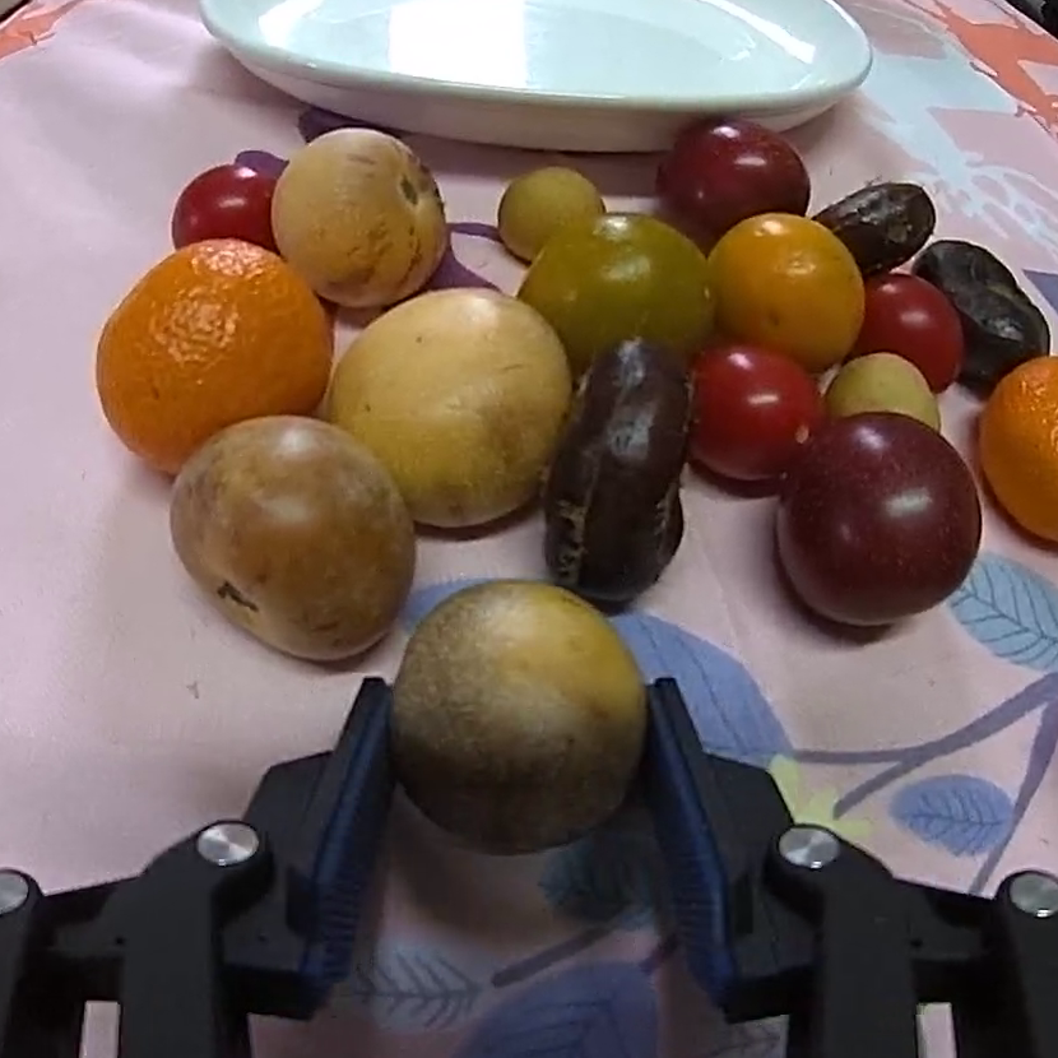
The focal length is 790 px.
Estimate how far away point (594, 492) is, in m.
0.120
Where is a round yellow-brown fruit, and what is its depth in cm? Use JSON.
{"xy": [515, 715], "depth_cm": 9.9}
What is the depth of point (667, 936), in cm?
10.6
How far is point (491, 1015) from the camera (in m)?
0.097
